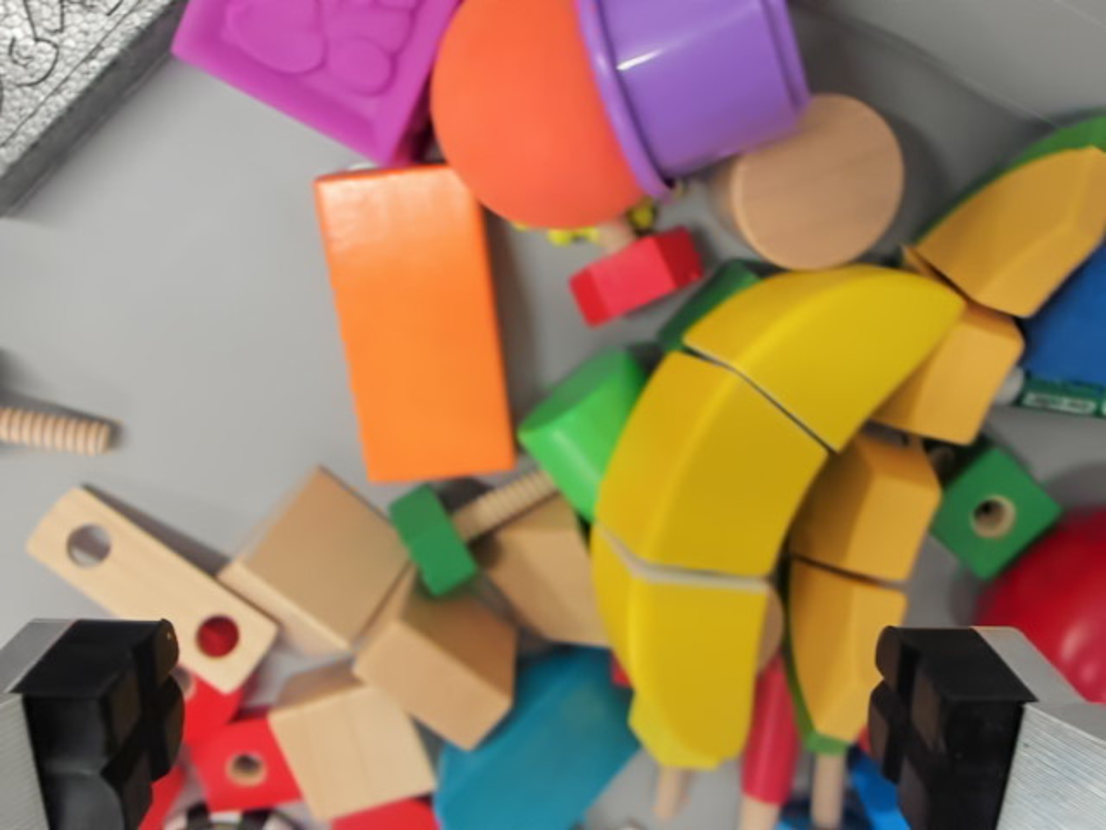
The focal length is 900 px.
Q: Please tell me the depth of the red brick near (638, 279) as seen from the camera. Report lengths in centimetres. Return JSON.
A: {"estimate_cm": 23.6}
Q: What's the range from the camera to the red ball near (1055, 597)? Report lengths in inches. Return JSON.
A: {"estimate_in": 9.5}
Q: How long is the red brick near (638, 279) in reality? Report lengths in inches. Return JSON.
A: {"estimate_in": 1.4}
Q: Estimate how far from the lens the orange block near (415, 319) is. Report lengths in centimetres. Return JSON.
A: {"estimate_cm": 25.4}
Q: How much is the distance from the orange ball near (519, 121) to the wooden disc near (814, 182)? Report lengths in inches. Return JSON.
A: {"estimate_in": 3.0}
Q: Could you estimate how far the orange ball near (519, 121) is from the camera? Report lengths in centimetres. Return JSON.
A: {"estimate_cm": 19.2}
